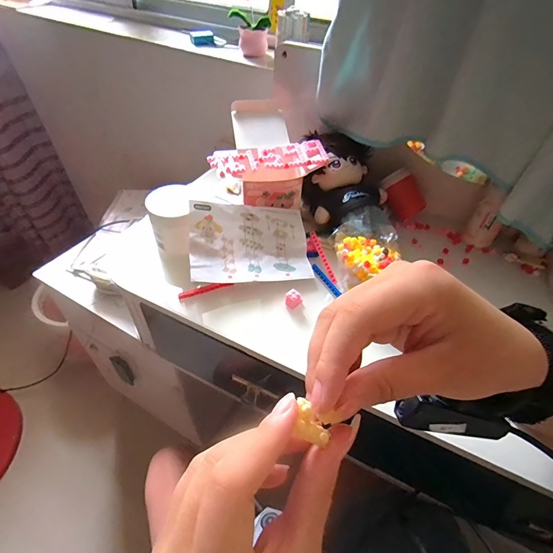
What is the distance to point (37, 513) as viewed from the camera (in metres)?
0.814

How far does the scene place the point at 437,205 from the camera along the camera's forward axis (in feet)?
1.965

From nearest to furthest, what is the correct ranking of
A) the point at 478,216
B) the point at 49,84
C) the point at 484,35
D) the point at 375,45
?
1. the point at 484,35
2. the point at 375,45
3. the point at 478,216
4. the point at 49,84

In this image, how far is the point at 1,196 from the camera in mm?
1090

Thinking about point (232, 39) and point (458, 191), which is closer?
point (458, 191)

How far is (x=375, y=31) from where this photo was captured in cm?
44.6

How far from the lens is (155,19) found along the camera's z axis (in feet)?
2.498

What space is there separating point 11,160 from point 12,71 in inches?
9.82

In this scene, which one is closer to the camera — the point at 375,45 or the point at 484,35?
the point at 484,35

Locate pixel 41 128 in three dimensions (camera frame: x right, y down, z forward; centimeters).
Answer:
(-74.2, -46.9, 106.7)

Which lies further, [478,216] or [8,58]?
[8,58]

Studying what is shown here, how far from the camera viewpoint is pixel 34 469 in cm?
92.7

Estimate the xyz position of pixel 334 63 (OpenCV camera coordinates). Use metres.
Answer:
(0.085, -0.308, 0.489)

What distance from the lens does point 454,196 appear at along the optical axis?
0.566m

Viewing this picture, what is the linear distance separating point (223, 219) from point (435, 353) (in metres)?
0.371

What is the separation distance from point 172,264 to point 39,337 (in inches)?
71.33

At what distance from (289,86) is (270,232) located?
0.288 meters

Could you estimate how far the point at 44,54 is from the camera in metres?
0.850

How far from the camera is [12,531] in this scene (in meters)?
0.762

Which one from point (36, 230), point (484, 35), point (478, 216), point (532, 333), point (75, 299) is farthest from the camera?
point (36, 230)

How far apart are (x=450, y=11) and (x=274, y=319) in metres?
0.412

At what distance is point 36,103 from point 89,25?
36.8cm

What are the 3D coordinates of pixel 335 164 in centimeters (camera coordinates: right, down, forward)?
(9.2, -17.6, 53.0)
